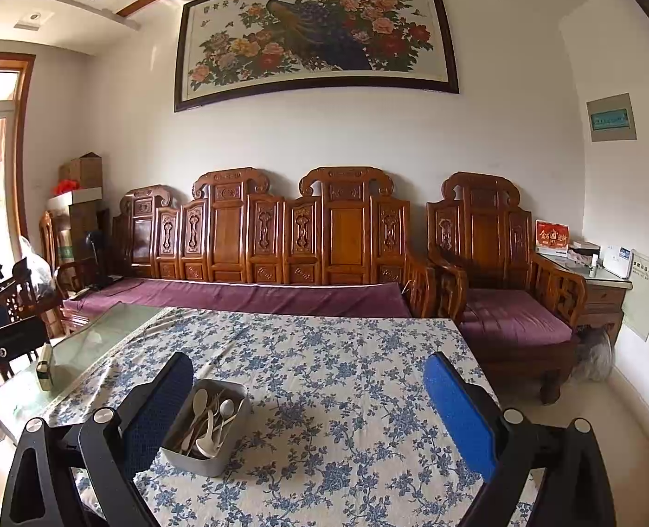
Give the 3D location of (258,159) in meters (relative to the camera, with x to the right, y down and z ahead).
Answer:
(-0.390, -0.631, 1.616)

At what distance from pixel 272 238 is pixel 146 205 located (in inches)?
39.30

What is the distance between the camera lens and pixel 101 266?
157.7 centimetres

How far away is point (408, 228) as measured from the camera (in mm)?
1522

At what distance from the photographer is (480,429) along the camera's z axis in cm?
6.8

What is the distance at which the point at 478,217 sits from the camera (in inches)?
57.51

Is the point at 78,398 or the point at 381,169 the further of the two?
the point at 381,169

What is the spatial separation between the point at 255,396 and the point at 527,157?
1910mm

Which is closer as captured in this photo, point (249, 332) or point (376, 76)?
point (249, 332)

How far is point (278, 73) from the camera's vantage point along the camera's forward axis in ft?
4.720

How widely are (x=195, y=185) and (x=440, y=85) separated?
1.638 metres

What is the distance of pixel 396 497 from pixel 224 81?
2.060m

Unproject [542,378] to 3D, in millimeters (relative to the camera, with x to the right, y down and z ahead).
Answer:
(1128, 565, 1051)

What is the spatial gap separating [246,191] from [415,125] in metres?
1.067

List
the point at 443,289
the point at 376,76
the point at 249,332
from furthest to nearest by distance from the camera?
1. the point at 376,76
2. the point at 443,289
3. the point at 249,332

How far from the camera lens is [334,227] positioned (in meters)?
1.571

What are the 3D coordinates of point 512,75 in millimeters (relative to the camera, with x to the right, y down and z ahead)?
(1243, -1234, 1250)

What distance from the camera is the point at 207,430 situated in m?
0.451

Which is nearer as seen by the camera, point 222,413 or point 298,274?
point 222,413

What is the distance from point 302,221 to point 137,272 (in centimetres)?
126.0

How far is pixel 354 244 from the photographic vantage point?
61.41 inches

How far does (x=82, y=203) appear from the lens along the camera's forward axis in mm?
1526

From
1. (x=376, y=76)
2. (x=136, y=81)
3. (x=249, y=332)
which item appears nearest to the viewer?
(x=249, y=332)
